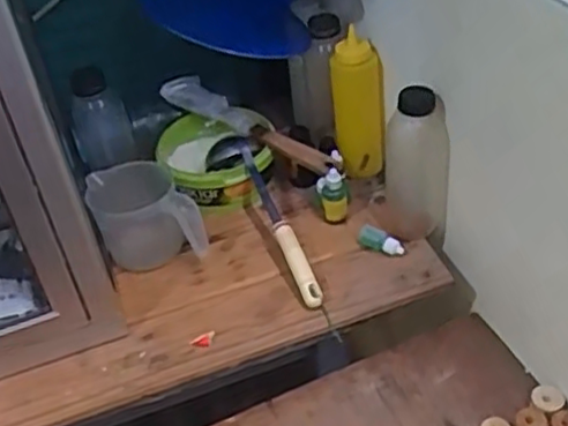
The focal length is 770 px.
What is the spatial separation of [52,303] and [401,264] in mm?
387

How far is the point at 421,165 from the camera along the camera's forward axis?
0.902 meters

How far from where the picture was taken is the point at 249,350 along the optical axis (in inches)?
32.82

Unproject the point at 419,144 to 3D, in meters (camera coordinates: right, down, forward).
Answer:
(0.157, -0.079, 0.888)

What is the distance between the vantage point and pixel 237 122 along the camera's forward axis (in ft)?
3.358

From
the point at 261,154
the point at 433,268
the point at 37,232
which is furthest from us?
the point at 261,154

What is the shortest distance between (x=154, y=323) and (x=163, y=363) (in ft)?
0.184

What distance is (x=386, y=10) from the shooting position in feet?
2.986

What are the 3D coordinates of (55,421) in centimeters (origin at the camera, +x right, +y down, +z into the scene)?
(-23.0, 21.0, 79.7)

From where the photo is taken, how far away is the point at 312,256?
926 millimetres

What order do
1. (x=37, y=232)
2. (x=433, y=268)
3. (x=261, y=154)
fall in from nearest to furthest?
1. (x=37, y=232)
2. (x=433, y=268)
3. (x=261, y=154)

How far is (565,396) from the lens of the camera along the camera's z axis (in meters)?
0.808

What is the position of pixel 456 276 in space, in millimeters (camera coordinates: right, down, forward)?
(213, 78, 947)

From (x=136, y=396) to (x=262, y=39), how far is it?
0.537 meters

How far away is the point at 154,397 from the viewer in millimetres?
821

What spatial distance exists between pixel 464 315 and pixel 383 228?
14.6cm

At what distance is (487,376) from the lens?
866 mm

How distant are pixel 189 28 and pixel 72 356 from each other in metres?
0.459

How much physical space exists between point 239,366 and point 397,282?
0.202 metres

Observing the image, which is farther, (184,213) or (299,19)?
(299,19)

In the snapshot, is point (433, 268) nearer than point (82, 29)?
Yes

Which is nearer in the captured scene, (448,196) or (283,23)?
(448,196)

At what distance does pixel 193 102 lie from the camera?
1.082 m
